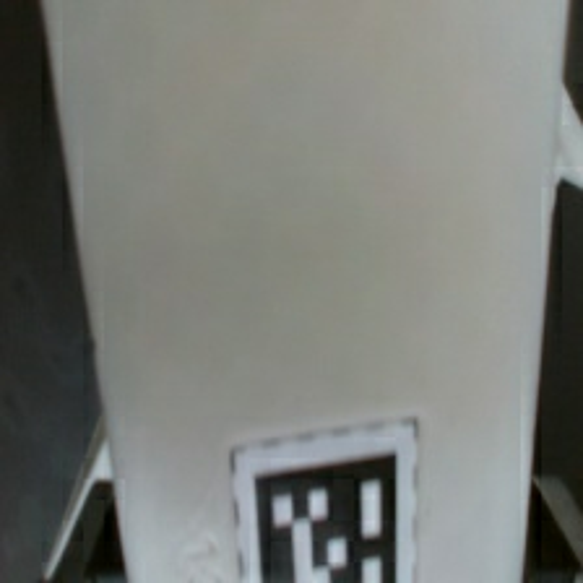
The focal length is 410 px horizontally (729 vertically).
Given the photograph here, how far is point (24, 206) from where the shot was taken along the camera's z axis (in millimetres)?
205

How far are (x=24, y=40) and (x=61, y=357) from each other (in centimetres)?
9.1

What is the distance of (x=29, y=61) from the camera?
0.192 m

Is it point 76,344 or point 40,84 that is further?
point 76,344

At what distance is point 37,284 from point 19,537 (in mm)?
91

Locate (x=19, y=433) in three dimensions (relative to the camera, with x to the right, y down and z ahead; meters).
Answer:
(-0.152, 0.045, 0.227)

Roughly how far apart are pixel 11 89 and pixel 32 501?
12.9 centimetres

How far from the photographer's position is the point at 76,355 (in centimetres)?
22.2

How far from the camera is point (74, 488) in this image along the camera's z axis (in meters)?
0.237

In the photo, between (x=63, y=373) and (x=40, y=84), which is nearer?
(x=40, y=84)

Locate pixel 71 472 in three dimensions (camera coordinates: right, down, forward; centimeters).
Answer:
(-12.8, 5.9, 23.5)

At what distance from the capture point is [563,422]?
0.860 ft

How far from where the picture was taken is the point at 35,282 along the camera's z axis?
21.2cm

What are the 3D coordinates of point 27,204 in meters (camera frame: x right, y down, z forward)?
(-0.133, -0.023, 0.204)

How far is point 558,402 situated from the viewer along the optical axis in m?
0.259

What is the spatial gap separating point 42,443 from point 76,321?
47mm

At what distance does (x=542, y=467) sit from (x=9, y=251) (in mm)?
320

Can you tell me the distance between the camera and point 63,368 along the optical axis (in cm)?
22.3

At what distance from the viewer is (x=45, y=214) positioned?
206 millimetres

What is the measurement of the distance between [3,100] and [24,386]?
8.5 cm
